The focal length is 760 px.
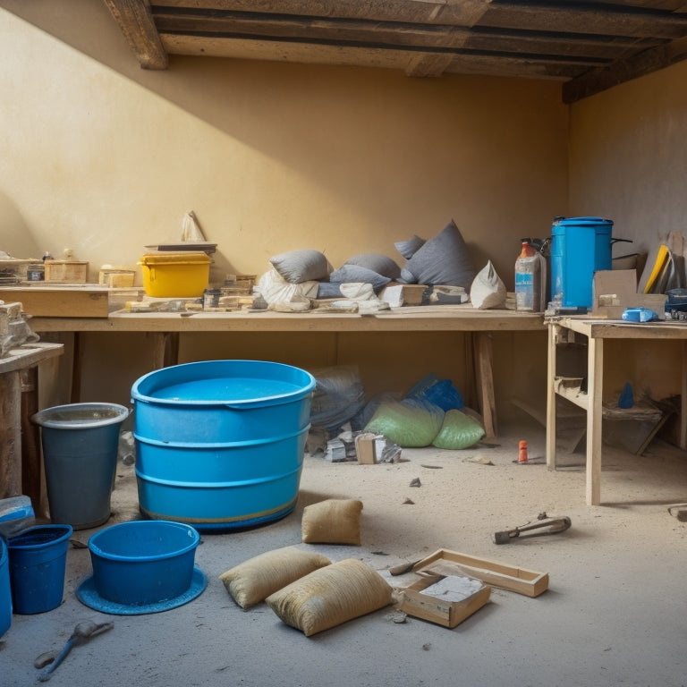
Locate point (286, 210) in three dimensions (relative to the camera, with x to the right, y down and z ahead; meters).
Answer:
(-0.42, -0.97, 5.52)

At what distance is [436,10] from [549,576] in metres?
3.01

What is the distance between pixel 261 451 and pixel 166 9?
2.75 m

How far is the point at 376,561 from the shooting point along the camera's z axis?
3.07 metres

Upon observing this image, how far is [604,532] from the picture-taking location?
133 inches

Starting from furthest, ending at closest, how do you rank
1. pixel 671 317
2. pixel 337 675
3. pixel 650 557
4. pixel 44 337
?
pixel 44 337, pixel 671 317, pixel 650 557, pixel 337 675

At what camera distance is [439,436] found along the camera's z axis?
16.4 feet

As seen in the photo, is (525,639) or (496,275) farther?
(496,275)

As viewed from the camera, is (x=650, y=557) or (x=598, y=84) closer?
(x=650, y=557)

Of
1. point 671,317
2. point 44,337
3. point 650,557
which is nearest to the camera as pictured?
point 650,557

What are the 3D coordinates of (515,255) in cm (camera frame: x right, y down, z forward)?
(133, -68, 585)

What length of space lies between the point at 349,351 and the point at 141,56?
251 centimetres

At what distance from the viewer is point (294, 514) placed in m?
3.65

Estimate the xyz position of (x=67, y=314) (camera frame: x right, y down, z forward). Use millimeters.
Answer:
(-1566, -165, 4285)

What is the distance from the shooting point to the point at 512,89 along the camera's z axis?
18.9 ft

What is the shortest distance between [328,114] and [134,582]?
3.89m

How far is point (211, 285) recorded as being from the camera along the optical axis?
213 inches

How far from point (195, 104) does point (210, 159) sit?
397mm

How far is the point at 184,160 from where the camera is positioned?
17.7 feet

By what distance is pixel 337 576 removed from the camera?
2562 millimetres

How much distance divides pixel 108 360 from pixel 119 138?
1.58 m

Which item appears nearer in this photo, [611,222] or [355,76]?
[611,222]

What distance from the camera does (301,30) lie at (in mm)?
4879
